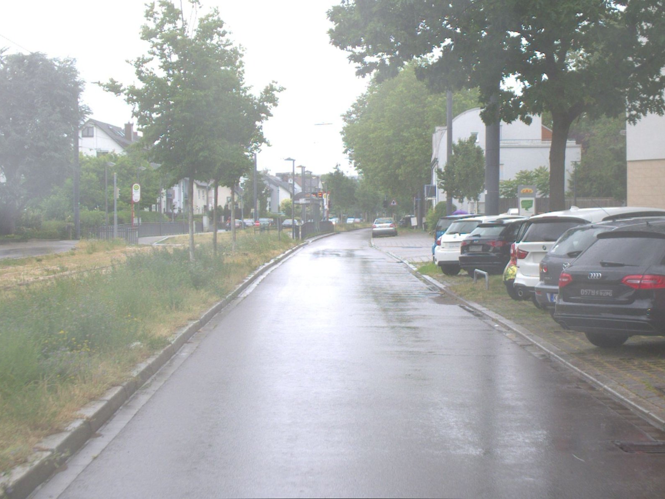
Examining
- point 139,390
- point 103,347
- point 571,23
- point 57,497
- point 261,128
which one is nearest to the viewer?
point 57,497

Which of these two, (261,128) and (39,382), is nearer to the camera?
(39,382)

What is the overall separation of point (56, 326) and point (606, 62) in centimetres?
1960

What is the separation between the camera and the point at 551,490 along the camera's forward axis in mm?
8291

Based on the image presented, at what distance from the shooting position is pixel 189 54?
1170 inches

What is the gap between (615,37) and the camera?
28655mm

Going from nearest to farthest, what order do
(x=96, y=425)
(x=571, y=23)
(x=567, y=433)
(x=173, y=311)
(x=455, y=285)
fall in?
(x=96, y=425)
(x=567, y=433)
(x=173, y=311)
(x=571, y=23)
(x=455, y=285)

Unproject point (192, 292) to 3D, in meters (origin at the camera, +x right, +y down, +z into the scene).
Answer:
(-2.25, 0.69, 22.87)

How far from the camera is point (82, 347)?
13.2 m

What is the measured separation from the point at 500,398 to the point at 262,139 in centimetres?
2460

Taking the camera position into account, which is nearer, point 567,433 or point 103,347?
point 567,433

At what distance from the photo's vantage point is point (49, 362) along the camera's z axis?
34.9 ft

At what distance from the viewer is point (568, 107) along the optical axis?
91.7 feet

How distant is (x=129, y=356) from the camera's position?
13253 mm

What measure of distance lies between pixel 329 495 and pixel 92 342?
230 inches

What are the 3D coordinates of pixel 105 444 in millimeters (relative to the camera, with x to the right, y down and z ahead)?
(-1547, 1323, 9716)

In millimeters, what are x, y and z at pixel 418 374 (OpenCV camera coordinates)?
(848, 1230, 14092)

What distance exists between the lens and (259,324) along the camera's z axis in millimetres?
20229

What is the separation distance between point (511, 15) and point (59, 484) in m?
19.9

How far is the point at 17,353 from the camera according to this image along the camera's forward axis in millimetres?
10318

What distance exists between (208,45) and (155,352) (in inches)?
651

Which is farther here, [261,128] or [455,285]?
[261,128]

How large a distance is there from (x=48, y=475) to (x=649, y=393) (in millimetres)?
6551
